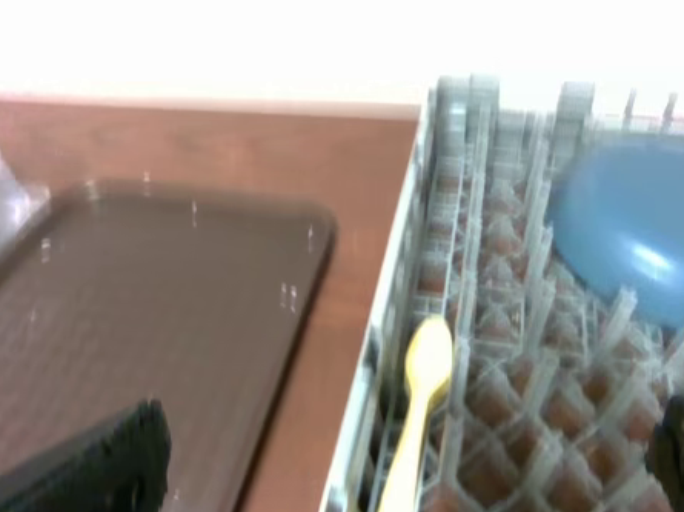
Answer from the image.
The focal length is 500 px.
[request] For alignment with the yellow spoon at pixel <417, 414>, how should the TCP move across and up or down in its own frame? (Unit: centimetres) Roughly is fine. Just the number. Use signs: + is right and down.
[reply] 1, 17
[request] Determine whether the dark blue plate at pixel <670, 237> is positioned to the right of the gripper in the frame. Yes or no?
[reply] Yes.
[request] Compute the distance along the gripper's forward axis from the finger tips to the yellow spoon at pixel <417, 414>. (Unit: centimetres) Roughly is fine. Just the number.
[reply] 19
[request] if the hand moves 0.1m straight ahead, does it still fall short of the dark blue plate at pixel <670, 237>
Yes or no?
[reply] Yes.
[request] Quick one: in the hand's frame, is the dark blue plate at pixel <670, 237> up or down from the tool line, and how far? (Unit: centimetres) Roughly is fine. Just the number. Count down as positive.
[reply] 6
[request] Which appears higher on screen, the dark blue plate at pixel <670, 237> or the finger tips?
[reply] The dark blue plate at pixel <670, 237>.
